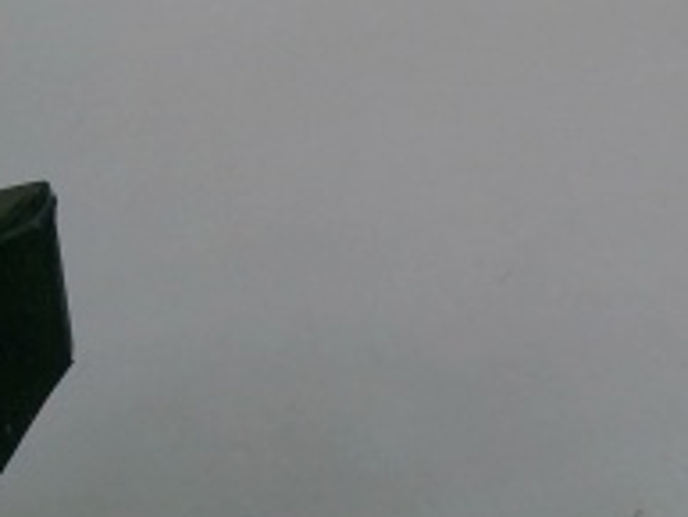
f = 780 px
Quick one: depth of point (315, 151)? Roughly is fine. 25 cm.
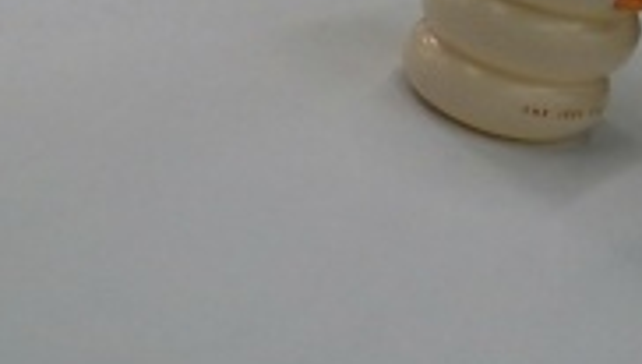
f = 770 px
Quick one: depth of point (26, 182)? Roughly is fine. 27 cm.
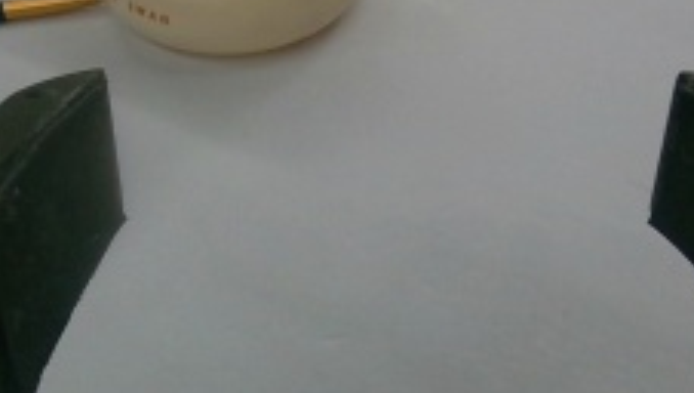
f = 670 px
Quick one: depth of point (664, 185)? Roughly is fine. 10 cm.
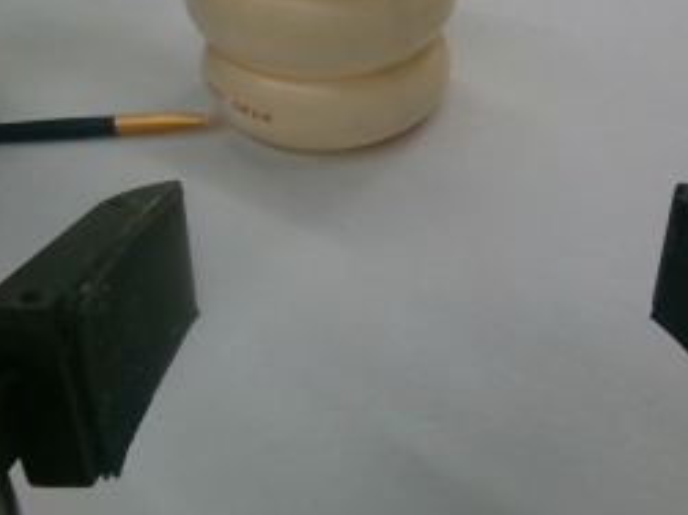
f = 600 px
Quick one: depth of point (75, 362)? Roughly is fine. 7 cm.
